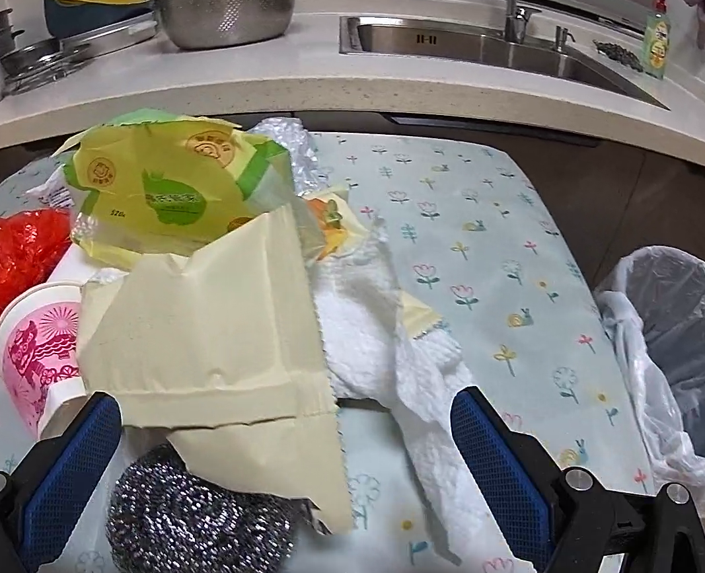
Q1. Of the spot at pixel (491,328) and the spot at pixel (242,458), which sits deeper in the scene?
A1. The spot at pixel (491,328)

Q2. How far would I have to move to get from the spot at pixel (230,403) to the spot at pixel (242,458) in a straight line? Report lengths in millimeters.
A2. 18 millimeters

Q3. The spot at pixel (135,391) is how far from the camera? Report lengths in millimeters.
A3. 119 millimeters

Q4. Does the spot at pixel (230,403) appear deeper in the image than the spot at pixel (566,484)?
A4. Yes

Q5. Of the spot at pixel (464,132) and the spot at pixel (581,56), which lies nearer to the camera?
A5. The spot at pixel (464,132)

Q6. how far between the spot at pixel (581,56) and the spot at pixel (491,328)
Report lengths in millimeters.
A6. 859 millimeters

